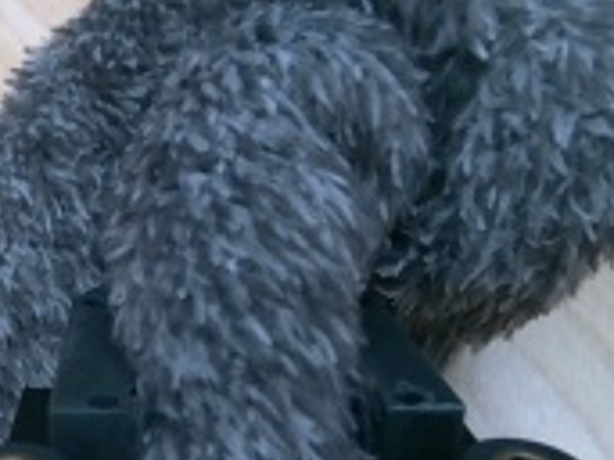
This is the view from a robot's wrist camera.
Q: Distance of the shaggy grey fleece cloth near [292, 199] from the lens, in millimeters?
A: Approximately 77 mm
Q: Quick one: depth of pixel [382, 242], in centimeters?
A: Approximately 8.6 cm
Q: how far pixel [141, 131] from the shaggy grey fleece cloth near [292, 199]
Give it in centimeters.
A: Approximately 2.0 cm
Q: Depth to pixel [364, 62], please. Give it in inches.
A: Approximately 3.3 in
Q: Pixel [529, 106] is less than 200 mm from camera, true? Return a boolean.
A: True
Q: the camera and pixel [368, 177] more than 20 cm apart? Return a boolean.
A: False
